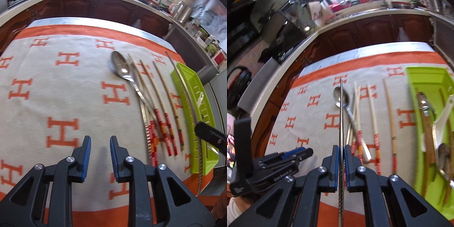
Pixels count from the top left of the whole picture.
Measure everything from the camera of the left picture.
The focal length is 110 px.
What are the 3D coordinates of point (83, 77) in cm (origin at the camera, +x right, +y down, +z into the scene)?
(-5.1, -6.3, 17.6)

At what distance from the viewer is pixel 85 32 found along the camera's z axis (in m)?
0.236

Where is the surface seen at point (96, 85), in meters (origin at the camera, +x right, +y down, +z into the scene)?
(-0.030, -0.049, 0.179)

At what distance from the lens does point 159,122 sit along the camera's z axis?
180 millimetres

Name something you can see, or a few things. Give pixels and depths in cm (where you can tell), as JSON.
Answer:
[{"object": "green tray", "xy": [208, 111]}, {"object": "chopstick", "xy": [189, 97], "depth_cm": 21.3}, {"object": "metal spoon", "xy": [121, 67], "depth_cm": 19.7}, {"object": "orange-and-cream H-pattern blanket", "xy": [39, 97], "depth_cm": 13.9}]

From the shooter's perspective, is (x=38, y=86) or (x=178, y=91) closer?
(x=38, y=86)

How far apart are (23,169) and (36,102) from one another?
0.345 ft

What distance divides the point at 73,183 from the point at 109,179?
0.051 meters

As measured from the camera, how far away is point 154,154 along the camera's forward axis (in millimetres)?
163

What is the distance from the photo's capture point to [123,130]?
16.5 cm

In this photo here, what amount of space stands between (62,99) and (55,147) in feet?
0.242

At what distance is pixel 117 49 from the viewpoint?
0.779ft

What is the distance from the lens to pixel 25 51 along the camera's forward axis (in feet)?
0.516

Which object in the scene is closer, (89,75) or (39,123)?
(39,123)

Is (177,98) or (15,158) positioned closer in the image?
(15,158)

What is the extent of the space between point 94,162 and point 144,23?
1.136 m

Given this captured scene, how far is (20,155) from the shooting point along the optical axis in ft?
0.328

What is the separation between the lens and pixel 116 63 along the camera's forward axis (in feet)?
0.636
